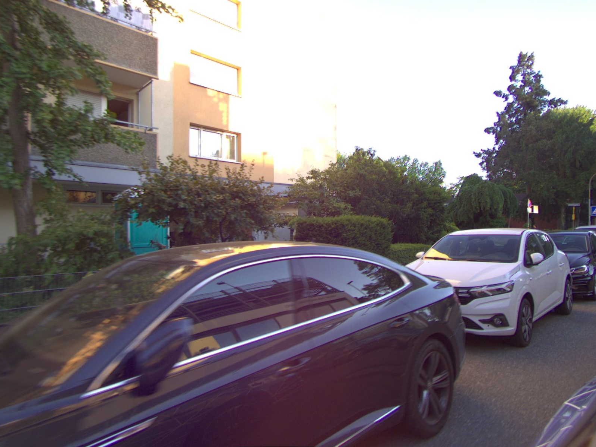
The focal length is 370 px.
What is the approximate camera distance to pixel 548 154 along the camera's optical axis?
124 ft

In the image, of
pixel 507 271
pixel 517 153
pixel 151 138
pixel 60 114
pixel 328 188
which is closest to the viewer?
pixel 507 271

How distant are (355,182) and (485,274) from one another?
337 inches

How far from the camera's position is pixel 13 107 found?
5.95 metres

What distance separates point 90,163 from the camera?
9.24m

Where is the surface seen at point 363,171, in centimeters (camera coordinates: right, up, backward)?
(223, 170, -1277)

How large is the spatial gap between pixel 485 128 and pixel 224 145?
3954cm

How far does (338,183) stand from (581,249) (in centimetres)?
684

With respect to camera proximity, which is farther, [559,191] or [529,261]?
[559,191]

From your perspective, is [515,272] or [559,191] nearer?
[515,272]

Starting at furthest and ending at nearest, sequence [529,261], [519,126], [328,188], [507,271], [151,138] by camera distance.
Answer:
[519,126] → [328,188] → [151,138] → [529,261] → [507,271]

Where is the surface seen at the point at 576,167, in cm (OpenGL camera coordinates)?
(2654, 513, -3680)

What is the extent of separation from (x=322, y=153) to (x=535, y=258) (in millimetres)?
15850

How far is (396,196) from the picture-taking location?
1340cm

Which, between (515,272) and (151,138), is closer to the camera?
(515,272)

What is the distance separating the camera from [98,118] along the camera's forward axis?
5.81 meters

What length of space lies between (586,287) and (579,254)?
76 centimetres

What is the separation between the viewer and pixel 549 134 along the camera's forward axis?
37.9 m

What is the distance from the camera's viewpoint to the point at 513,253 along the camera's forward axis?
20.9ft

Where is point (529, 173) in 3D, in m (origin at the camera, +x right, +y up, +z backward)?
(22.46, 4.69, -37.27)

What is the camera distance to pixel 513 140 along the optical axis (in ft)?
132

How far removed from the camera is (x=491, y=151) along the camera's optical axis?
43774 millimetres

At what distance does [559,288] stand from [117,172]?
32.9 feet
